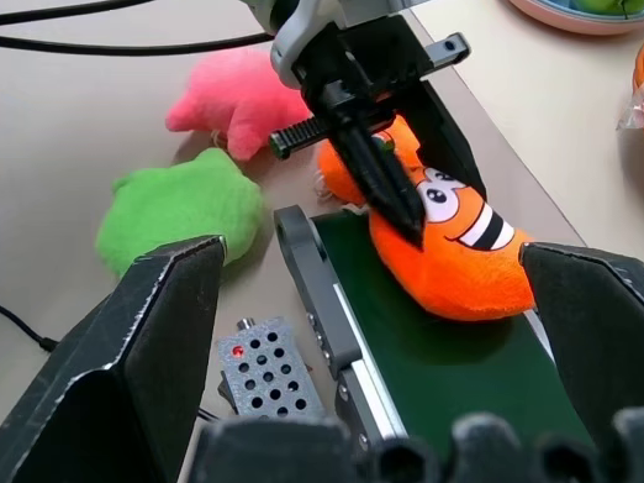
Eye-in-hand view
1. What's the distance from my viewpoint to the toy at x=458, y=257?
0.222 meters
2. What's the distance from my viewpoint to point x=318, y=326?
0.239 meters
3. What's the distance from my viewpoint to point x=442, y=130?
0.251 meters
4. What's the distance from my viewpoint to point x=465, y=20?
0.491 meters
